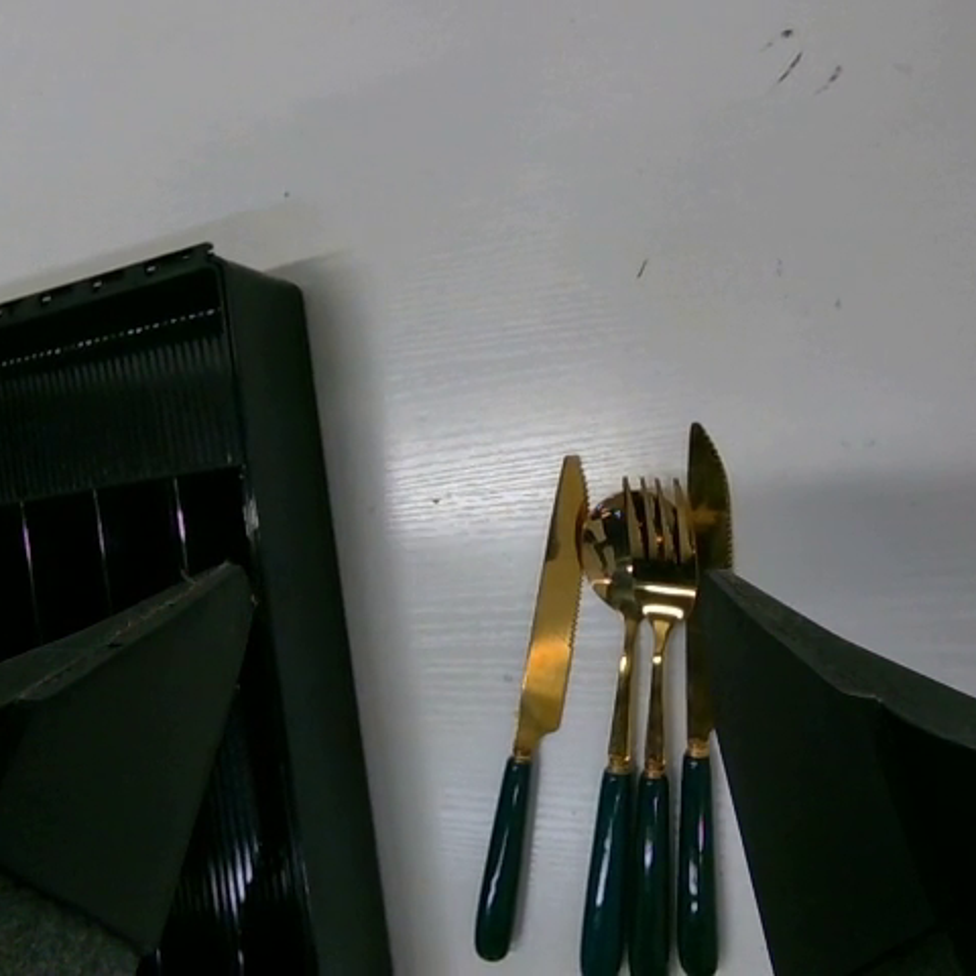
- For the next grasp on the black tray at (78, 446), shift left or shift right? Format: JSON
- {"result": "left"}
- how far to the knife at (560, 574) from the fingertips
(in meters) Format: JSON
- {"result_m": 0.153}
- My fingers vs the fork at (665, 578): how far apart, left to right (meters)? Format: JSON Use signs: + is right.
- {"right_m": 0.063}
